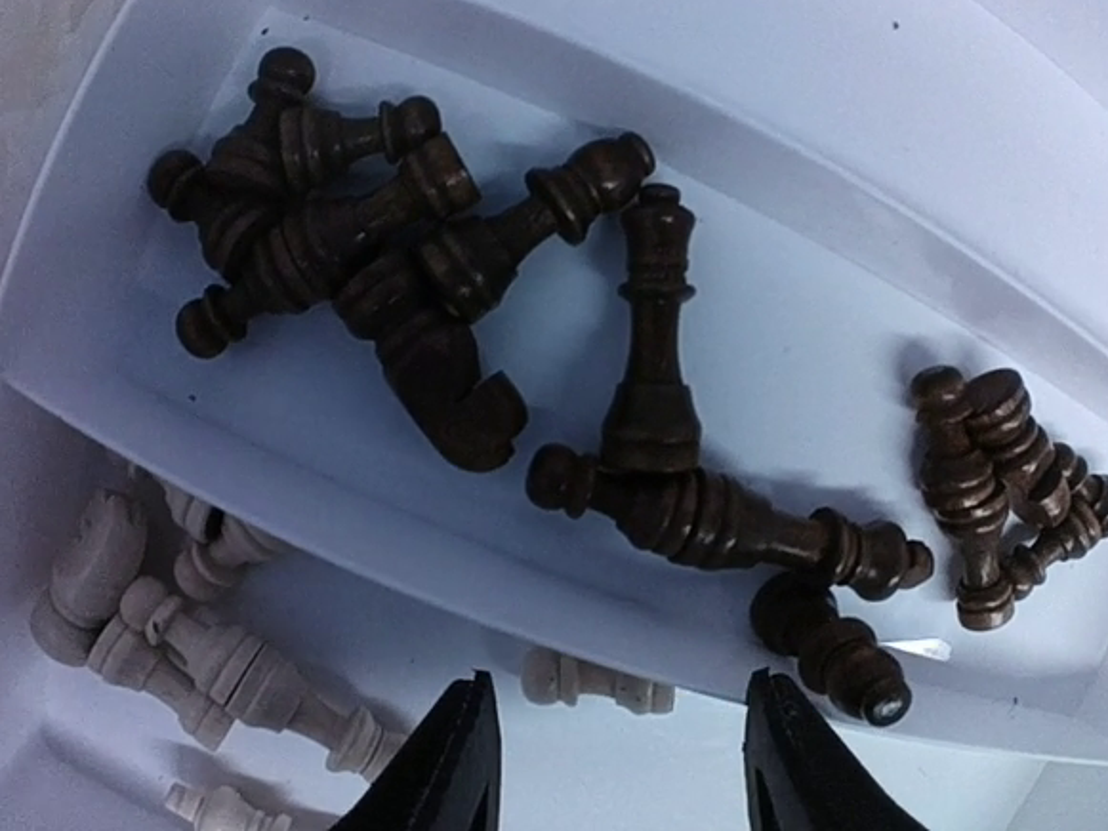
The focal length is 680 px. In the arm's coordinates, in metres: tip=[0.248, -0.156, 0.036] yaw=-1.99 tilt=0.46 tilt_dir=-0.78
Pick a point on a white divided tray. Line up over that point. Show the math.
White divided tray: at (828, 279)
Where the gripper would land: (601, 656)
Offset right in the image ≈ 0.048 m
Offset up in the image ≈ 0.066 m
Image right, in the arm's axes = (cos(yaw), sin(yaw)) = (cos(-1.99), sin(-1.99)) = (-0.407, -0.913)
Image up, in the arm's axes = (-sin(yaw), cos(yaw)) = (0.913, -0.407)
Move = offset right × image right + offset up × image up = 0.048 × (-0.407, -0.913) + 0.066 × (0.913, -0.407) = (0.041, -0.071) m
New position = tip + move = (0.248, -0.156) + (0.041, -0.071) = (0.289, -0.227) m
Distance to move = √(0.041² + (-0.071)²) = 0.082 m
Lined up to begin with (within 0.02 m)? 0.082 ≥ 0.02, so no
